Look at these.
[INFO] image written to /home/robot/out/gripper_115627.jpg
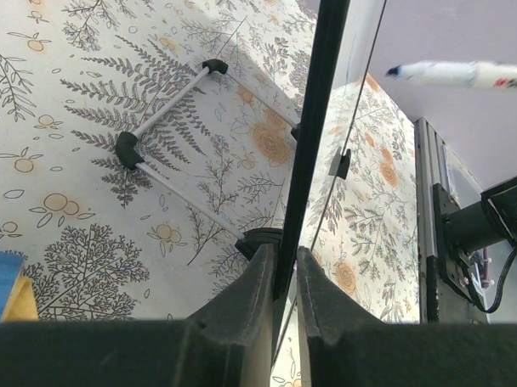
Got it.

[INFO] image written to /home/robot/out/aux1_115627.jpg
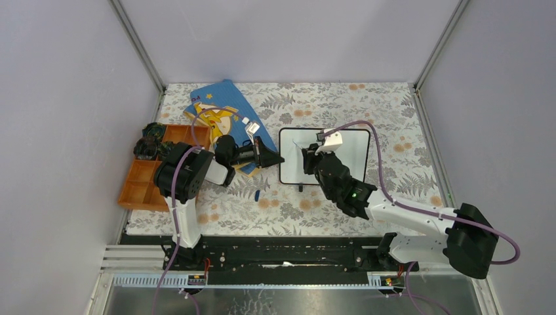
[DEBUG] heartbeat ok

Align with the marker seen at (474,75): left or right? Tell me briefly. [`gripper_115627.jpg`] Right for the marker seen at (474,75).
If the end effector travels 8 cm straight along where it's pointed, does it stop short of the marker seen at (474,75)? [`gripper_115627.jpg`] no
